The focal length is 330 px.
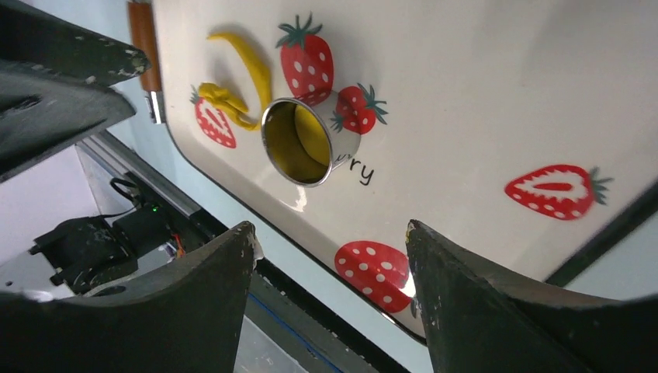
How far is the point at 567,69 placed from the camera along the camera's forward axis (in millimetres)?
142

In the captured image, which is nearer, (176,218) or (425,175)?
(425,175)

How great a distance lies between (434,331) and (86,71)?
9.14 inches

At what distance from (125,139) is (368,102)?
16.77 inches

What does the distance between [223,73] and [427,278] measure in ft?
0.796

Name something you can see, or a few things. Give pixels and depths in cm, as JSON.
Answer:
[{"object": "dough", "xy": [258, 73], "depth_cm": 24.4}, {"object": "round yellow wrapper", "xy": [314, 134], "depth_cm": 24.0}]

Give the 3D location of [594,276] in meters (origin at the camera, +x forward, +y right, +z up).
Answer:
(0.175, 0.139, -0.047)

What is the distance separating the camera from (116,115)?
0.531 ft

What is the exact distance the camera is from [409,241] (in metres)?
0.146

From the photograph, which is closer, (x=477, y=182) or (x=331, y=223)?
(x=477, y=182)

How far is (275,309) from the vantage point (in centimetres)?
42.5

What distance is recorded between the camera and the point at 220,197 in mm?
385

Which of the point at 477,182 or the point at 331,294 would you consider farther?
the point at 331,294

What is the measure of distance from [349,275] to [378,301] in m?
0.031

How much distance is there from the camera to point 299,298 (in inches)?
15.20

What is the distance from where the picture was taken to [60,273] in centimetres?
37.7

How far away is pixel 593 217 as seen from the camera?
160 mm

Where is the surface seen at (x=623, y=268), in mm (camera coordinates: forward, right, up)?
(165, 146, -40)
